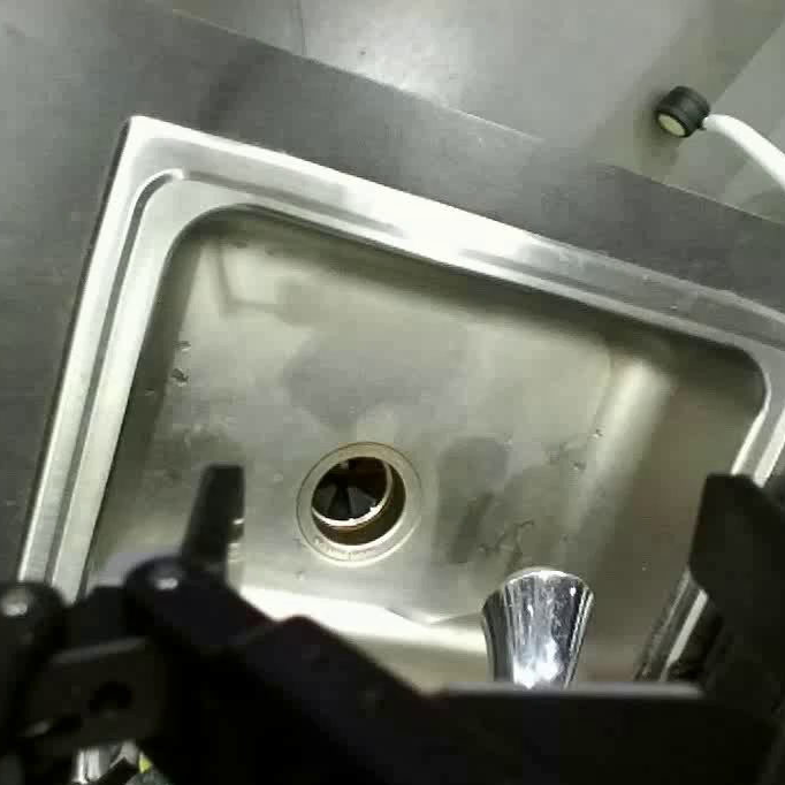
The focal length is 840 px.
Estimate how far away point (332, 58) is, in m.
1.366
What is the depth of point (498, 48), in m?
1.426
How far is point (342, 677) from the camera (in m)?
0.088
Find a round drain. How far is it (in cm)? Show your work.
Location: (358, 516)
Edge pixels: (299, 503), (409, 503)
Size in the image = 409 - 299 = 110 px
True size ~ 10.5 cm
Depth = focal length * true size / size in the image = 840 * 10.5 / 110 = 80.2 cm
